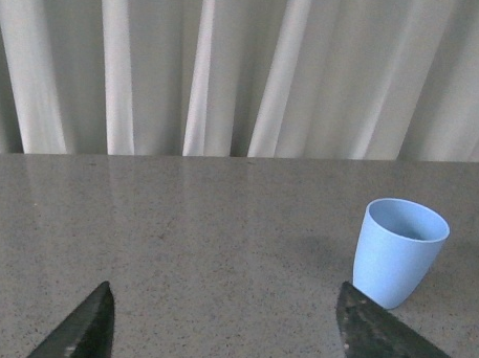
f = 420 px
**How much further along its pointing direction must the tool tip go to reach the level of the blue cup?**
24.2 cm.

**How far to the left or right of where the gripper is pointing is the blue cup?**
Right 19.1 cm.

